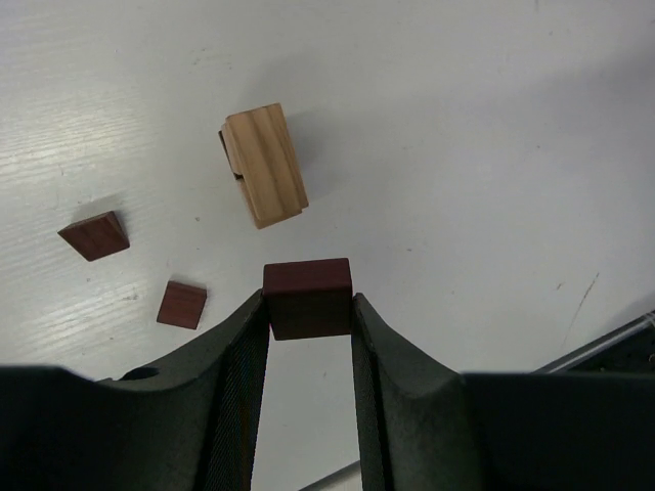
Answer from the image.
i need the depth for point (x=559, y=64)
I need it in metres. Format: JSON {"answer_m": 0.365}
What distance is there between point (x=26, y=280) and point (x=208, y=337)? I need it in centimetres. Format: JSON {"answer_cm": 24.9}
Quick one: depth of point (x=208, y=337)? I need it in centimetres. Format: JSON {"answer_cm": 9.8}
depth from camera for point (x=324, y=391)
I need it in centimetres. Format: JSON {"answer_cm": 36.8}
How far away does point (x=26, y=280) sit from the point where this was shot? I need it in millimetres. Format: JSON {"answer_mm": 272}
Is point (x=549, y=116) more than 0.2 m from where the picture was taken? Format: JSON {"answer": true}
